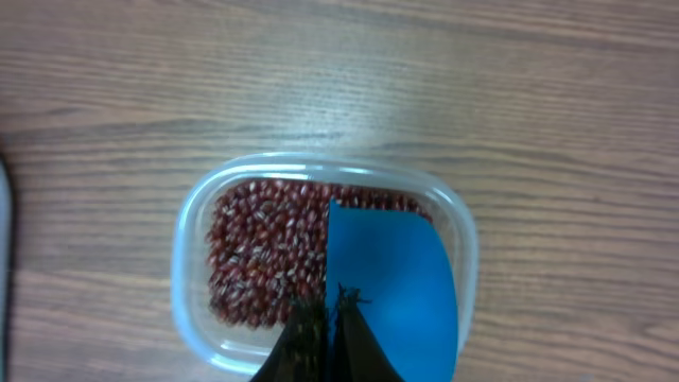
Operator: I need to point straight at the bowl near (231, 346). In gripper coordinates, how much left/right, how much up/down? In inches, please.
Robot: 2.3 in to the left; 3.4 in down
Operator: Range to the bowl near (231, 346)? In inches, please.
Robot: about 7.5 in
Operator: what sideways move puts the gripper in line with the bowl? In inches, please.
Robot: 2.3 in to the left
